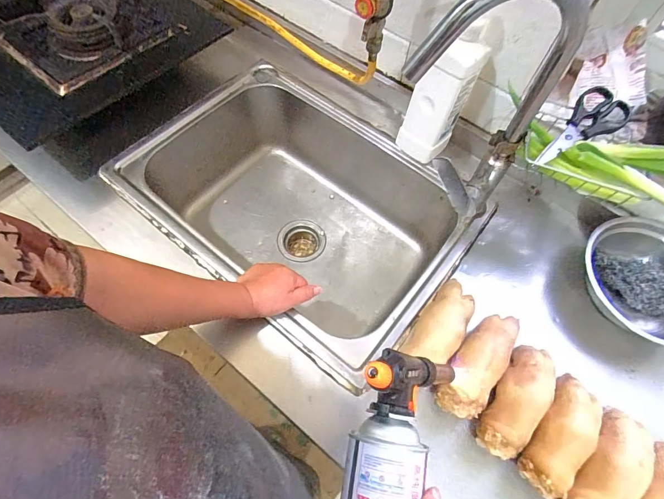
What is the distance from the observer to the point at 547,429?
0.466 m

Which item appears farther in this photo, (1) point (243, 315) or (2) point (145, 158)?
(2) point (145, 158)

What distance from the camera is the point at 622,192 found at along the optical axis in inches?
19.59

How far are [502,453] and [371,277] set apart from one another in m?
0.423

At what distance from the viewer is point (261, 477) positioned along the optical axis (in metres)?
0.274

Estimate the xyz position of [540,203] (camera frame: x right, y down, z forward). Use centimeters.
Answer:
(38.7, -8.5, 68.3)

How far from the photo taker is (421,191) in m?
0.758

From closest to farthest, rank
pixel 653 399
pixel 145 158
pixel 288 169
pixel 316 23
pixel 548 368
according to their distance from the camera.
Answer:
pixel 548 368
pixel 653 399
pixel 145 158
pixel 316 23
pixel 288 169

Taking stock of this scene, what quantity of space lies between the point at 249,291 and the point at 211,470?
11.79 inches

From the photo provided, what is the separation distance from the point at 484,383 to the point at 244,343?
334mm

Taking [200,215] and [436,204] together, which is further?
[200,215]

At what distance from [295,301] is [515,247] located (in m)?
0.437

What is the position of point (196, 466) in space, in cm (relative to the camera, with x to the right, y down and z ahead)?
(-8.0, 12.8, 21.8)

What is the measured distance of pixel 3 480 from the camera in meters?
0.141

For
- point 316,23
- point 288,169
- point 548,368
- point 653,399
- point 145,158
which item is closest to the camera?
point 548,368

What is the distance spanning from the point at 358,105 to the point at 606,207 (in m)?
0.500

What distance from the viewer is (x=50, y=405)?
0.553ft

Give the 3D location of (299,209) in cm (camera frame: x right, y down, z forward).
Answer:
(-7.8, -9.5, 87.4)

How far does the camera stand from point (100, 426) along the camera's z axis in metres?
0.180

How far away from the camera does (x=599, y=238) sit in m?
0.611

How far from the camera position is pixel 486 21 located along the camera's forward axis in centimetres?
55.2

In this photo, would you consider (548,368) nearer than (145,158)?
Yes

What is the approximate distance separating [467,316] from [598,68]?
1.468 ft
